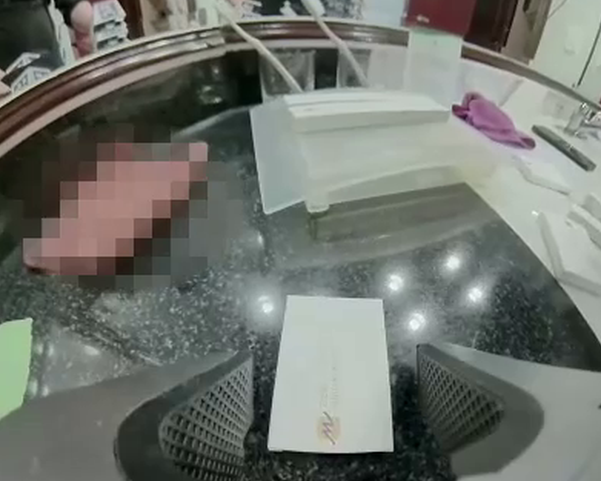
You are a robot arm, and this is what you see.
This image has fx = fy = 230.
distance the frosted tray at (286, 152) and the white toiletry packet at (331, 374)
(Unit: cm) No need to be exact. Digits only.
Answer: 15
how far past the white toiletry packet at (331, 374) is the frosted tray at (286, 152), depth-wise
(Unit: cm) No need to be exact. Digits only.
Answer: 9
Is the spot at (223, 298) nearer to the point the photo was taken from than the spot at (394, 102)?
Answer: yes
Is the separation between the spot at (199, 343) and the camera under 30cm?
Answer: yes
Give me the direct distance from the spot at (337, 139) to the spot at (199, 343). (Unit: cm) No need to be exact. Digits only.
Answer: 18
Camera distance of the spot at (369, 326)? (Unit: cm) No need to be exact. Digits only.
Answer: 10
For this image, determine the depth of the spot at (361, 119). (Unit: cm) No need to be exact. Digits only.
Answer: 20
